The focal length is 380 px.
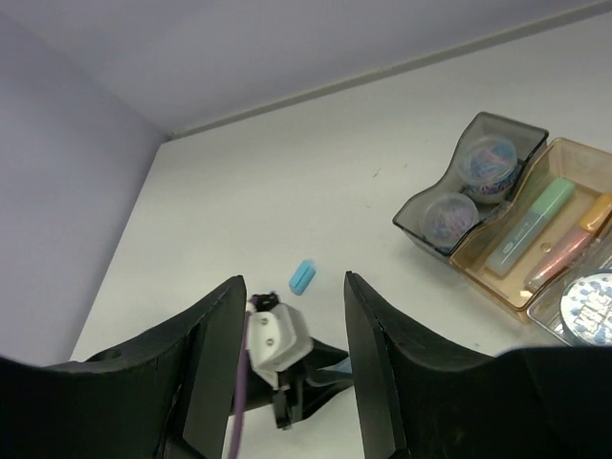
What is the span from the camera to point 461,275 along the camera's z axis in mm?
412

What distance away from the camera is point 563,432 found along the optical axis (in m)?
0.030

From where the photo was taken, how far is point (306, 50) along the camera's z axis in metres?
0.663

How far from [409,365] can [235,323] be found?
0.262 feet

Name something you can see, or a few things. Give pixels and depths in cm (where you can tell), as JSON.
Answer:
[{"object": "tan bin", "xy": [483, 277]}, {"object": "clear bin", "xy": [554, 308]}, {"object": "dark grey bin", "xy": [415, 210], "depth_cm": 41.0}, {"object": "blue-and-white patterned roll", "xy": [595, 304], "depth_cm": 27.6}]

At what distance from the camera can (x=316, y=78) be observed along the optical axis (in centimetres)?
72.3

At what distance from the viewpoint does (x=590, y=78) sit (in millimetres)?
423

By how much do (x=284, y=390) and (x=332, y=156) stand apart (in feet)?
1.225

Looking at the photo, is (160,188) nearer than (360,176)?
No

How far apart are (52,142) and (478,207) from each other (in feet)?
2.744

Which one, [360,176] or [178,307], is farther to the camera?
[178,307]

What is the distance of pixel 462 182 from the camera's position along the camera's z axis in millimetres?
405

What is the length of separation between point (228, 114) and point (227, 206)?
29.6 centimetres

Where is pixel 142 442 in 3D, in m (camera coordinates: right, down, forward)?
(-0.027, 0.035, 0.062)

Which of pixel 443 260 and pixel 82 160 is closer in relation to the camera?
pixel 443 260

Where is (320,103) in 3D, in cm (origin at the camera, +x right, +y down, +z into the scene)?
(2.4, -23.1, 67.7)

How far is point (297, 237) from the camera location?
569mm

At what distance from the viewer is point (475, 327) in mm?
382
